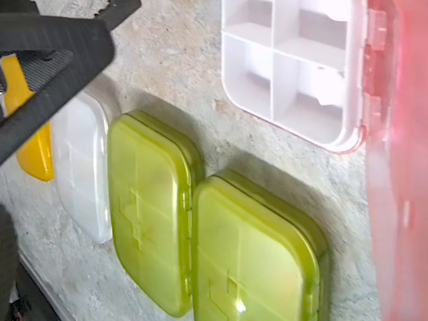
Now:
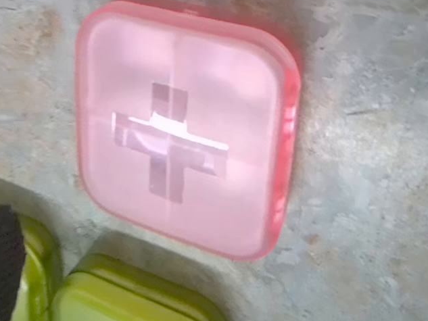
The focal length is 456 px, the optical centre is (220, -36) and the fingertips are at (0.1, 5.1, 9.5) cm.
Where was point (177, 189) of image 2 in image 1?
[284, 102]
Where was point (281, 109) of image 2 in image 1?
[358, 28]
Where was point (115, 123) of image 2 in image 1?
[238, 42]
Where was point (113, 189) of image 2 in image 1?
[239, 99]
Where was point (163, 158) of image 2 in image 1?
[271, 73]
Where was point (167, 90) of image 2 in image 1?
[272, 15]
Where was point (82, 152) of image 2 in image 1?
[221, 77]
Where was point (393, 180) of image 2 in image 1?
out of view
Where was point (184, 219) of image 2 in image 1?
[291, 126]
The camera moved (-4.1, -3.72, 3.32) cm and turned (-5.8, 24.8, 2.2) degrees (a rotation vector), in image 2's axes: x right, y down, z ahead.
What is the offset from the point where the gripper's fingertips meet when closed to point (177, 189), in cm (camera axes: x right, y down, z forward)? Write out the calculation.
In image 1: (284, 102)
Lens distortion: small
Corrected for the turn = (284, 102) rotated by (5.8, -24.8, -2.2) degrees = (88, 57)
Disparity in y = 57 − 189 = -132 px
Pixels from centre = 57 − (-36) = 93 px
Depth = (focal length × move down − pixels from centre × move ahead) ÷ disparity = (456 × (-3.72) − 93 × 3.32) ÷ (-132) = (-1696.32 − 308.76) ÷ (-132) = -2005.08 ÷ (-132) = 15.2 cm
Right of the camera ≈ -1.4 cm
Down from the camera ≈ 7.0 cm
Offset = (right, down, depth) − fingertips = (-1.4, 7.0, 15.2) − (0.1, 5.1, 9.5) = (-1.5, 1.9, 5.7) cm
Would closing now pinch that exact spot? no
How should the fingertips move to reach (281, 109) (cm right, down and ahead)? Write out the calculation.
In image 1: (358, 28)
Lens distortion: small
Corrected for the turn = (358, 28) rotated by (5.8, -24.8, -2.2) degrees = (157, -22)
Disparity in y = -22 − 109 = -131 px
Pixels from centre = -22 − (-36) = 14 px
Depth = (focal length × move down − pixels from centre × move ahead) ÷ disparity = (456 × (-3.72) − 14 × 3.32) ÷ (-131) = (-1696.32 − 46.48) ÷ (-131) = -1742.8 ÷ (-131) = 13.3 cm
Right of the camera ≈ 1.8 cm
Down from the camera ≈ 4.0 cm
Offset = (right, down, depth) − fingertips = (1.8, 4.0, 13.3) − (0.1, 5.1, 9.5) = (1.7, -1.1, 3.8) cm
Would closing now pinch that exact spot? no
